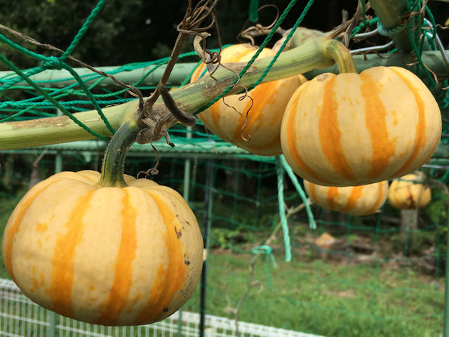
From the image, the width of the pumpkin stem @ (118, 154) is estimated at 17 mm.
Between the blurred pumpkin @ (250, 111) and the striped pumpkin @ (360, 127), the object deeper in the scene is the blurred pumpkin.
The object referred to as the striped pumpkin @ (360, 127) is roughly 142 mm long.
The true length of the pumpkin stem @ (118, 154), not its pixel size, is 59 mm.
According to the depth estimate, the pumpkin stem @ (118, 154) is 585 mm from the camera.
